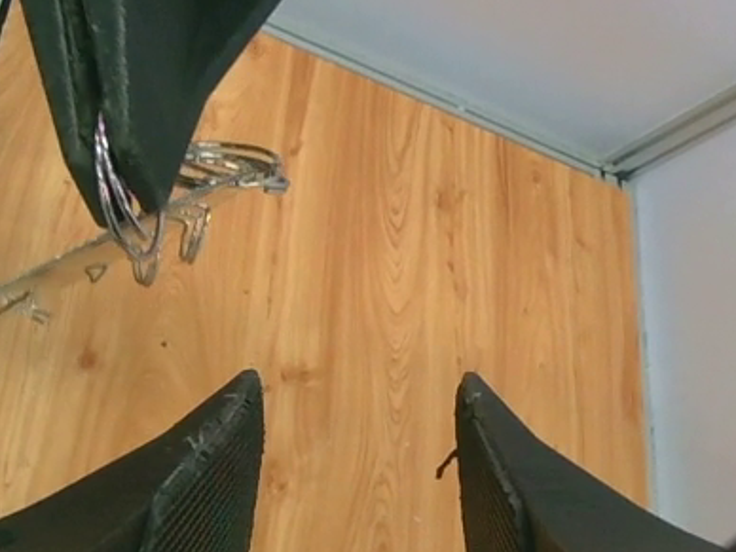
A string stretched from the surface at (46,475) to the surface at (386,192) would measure 16 in.
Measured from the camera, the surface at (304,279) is 28 in away.
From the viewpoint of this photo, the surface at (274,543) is 25 in away.
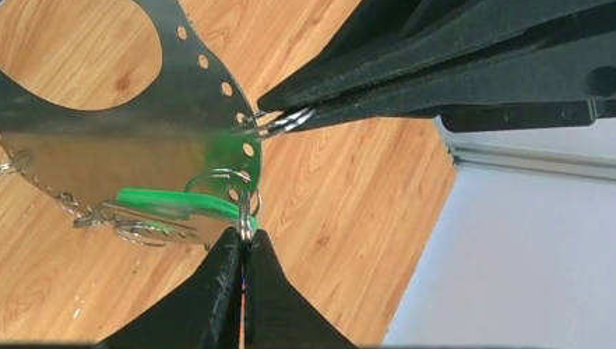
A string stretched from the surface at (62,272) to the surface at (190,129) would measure 15 in.
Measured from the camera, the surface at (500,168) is 41 in away.
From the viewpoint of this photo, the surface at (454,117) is 8 in away.
